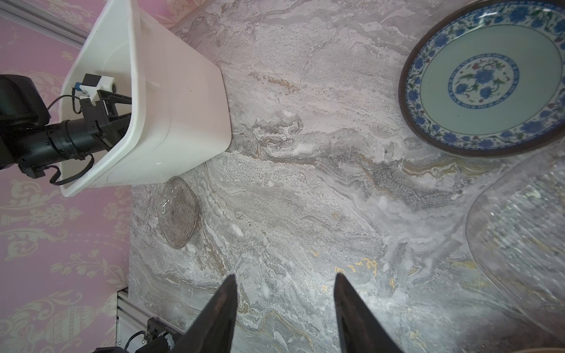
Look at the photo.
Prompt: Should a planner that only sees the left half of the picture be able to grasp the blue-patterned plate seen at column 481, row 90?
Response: no

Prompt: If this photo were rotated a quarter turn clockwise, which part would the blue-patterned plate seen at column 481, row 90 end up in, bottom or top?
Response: bottom

